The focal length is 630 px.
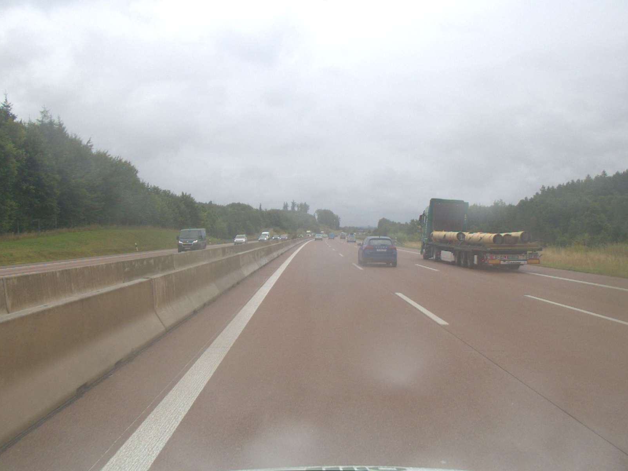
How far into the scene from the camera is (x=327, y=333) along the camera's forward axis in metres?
9.95

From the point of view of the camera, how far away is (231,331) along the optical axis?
10075mm

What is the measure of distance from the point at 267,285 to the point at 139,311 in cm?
1011

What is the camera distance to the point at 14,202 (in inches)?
2832

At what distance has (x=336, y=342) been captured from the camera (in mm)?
9040

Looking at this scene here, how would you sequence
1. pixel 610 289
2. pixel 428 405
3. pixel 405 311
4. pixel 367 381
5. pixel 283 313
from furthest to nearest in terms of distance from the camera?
pixel 610 289 > pixel 405 311 > pixel 283 313 > pixel 367 381 > pixel 428 405

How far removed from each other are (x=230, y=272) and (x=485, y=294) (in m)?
7.21

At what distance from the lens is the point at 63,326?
6.03 meters

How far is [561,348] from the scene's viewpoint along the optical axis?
29.0 feet

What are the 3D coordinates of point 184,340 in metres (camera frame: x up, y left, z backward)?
(-1.43, 1.86, -9.13)

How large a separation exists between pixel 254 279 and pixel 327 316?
957cm

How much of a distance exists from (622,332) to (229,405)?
757 centimetres

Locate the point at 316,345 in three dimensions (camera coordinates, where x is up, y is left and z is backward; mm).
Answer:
(-1463, -36, -8840)

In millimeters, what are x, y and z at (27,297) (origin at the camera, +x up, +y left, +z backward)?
(-949, 4594, -10225)

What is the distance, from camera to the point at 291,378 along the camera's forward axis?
677 centimetres

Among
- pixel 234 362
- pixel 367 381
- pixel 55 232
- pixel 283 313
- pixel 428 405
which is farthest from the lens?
pixel 55 232

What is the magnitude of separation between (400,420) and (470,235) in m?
28.6

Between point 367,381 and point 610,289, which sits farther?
point 610,289

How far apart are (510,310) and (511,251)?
47.6ft

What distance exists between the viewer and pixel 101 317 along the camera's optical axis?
23.2ft

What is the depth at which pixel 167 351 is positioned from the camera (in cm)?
825

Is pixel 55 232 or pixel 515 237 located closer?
pixel 515 237

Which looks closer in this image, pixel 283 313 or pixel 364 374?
pixel 364 374
